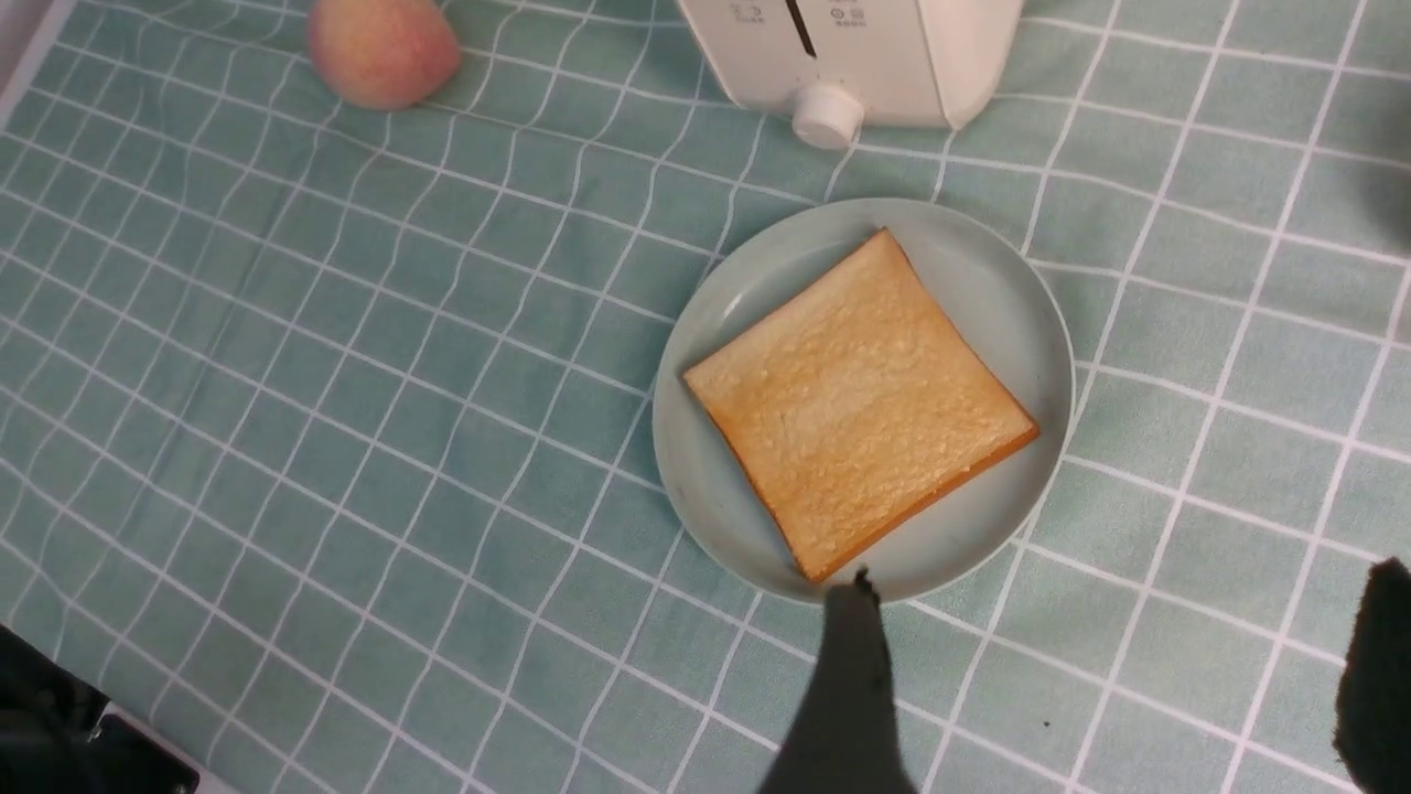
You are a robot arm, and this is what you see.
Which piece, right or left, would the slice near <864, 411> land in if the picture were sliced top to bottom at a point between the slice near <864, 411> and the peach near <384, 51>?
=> right
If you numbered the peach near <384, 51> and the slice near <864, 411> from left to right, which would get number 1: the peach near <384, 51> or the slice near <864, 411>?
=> the peach
